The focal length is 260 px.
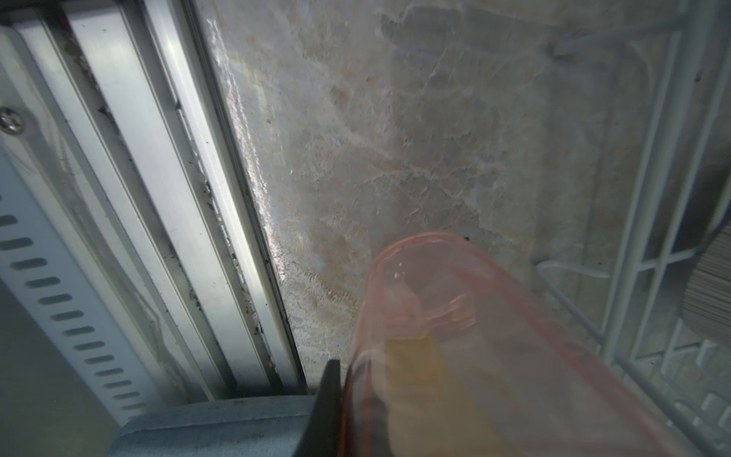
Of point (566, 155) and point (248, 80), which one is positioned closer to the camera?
point (248, 80)

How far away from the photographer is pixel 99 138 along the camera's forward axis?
0.116 metres

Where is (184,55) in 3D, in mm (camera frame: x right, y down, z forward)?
(-67, -68, 106)

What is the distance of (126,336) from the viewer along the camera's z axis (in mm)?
154

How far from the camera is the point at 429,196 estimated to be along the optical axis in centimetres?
13.9

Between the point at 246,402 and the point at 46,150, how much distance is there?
16.6 centimetres

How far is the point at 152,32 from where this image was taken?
10.4cm

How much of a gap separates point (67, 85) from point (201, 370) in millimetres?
160

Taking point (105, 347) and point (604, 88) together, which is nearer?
point (604, 88)

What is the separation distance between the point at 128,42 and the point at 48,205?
0.275ft

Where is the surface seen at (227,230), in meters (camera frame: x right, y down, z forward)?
(-0.064, 0.001, 0.138)

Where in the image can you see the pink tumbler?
(455,316)

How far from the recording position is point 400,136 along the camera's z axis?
0.411 feet

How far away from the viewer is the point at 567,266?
0.535 feet

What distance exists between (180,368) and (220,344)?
0.031 m

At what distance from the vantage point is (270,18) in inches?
4.06

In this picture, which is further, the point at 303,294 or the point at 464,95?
the point at 303,294

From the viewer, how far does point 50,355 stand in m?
0.154
